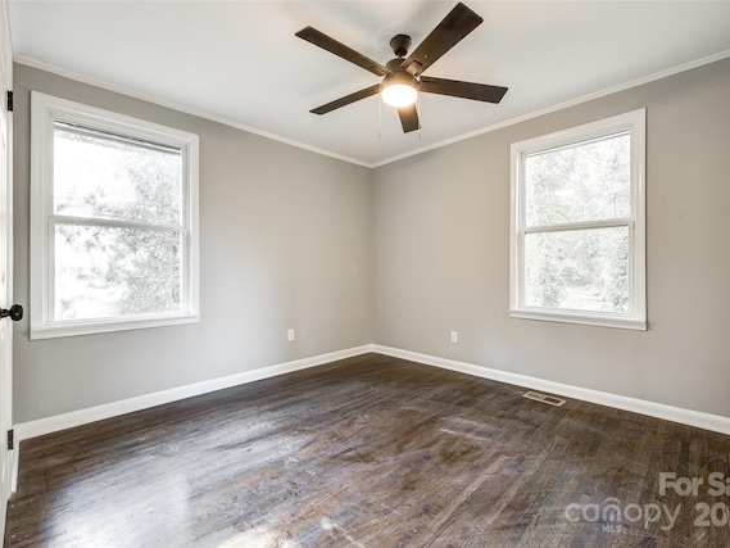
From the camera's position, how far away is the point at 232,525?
1661 mm

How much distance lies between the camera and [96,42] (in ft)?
7.82

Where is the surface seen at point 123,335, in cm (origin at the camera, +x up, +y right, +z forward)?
(-49, -193, 298)

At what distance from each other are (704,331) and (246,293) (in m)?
3.84

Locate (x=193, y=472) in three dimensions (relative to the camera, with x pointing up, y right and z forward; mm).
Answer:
(-1140, -979, 2104)

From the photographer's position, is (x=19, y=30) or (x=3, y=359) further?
(x=19, y=30)

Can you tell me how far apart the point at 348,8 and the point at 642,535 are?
2.98 metres

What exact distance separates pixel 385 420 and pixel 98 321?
2.33m

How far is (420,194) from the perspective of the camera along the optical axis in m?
4.31

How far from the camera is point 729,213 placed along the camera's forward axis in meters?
2.33

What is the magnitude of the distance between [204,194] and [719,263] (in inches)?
163

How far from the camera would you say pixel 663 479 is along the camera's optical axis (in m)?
1.88

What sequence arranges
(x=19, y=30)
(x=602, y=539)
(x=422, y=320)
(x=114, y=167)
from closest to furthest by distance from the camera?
(x=602, y=539) → (x=19, y=30) → (x=114, y=167) → (x=422, y=320)

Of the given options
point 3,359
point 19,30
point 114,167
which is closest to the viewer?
point 3,359

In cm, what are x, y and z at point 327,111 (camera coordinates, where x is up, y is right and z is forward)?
(121, -27, 267)

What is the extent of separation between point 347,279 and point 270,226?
1237 mm

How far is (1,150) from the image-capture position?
1.61m

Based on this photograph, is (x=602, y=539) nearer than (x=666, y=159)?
Yes

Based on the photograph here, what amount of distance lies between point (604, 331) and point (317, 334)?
2938 mm

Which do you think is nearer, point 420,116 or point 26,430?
point 26,430

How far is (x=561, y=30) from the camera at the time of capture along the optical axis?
2147mm

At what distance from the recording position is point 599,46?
2297 mm

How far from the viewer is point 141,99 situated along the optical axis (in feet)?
10.1
